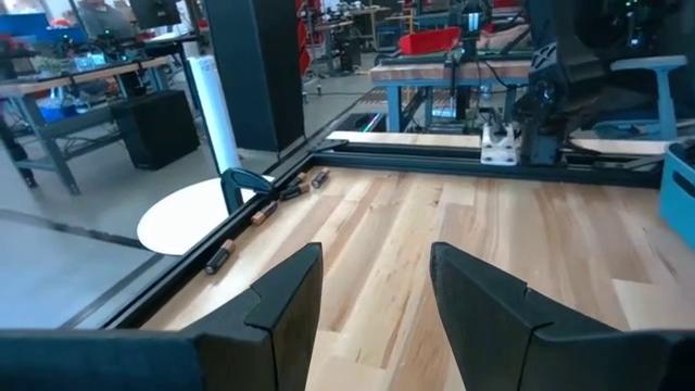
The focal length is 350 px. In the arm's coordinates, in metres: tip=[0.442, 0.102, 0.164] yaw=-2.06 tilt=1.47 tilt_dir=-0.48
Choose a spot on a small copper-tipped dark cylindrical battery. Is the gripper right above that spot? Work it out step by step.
Small copper-tipped dark cylindrical battery: at (220, 256)
Going straight down, the gripper lands: below the picture
Offset right in the picture ≈ -0.173 m
Offset up in the picture ≈ 0.238 m
Picture right, in the arm's axes = (cos(yaw), sin(yaw)) = (cos(-2.06), sin(-2.06)) = (-0.470, -0.883)
Picture up, in the arm's axes = (-sin(yaw), cos(yaw)) = (0.883, -0.470)
Move = offset right × picture right + offset up × picture up = -0.173 × (-0.470, -0.883) + 0.238 × (0.883, -0.470) = (0.291, 0.041) m
Goal = tip + move = (0.442, 0.102) + (0.291, 0.041) = (0.733, 0.143) m
Length of the move = √(0.291² + 0.041²) = 0.294 m
Lined up (within 0.02 m)? 0.294 ≥ 0.02, so no
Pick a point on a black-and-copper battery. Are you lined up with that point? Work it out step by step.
Black-and-copper battery: at (268, 210)
Going straight down, the gripper lands: below the picture
Offset right in the picture ≈ -0.139 m
Offset up in the picture ≈ 0.337 m
Picture right, in the arm's axes = (cos(yaw), sin(yaw)) = (cos(-2.06), sin(-2.06)) = (-0.470, -0.883)
Picture up, in the arm's axes = (-sin(yaw), cos(yaw)) = (0.883, -0.470)
Move = offset right × picture right + offset up × picture up = -0.139 × (-0.470, -0.883) + 0.337 × (0.883, -0.470) = (0.363, -0.036) m
Goal = tip + move = (0.442, 0.102) + (0.363, -0.036) = (0.805, 0.066) m
Length of the move = √(0.363² + (-0.036)²) = 0.365 m
Lined up (within 0.02 m)? 0.365 ≥ 0.02, so no
